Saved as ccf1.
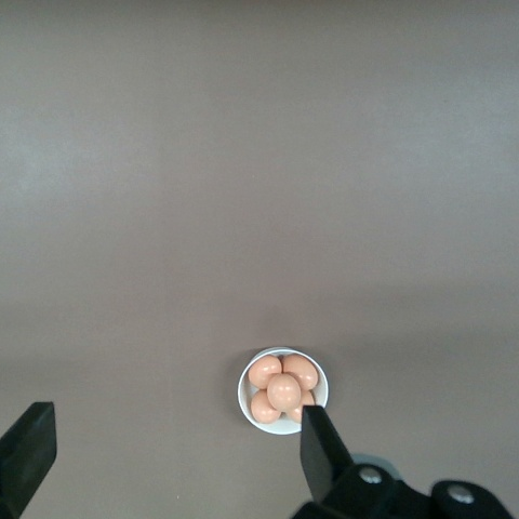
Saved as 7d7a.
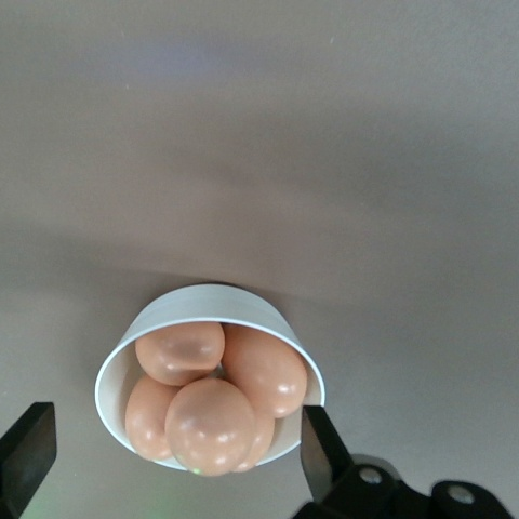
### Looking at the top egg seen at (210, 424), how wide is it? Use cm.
4.2 cm

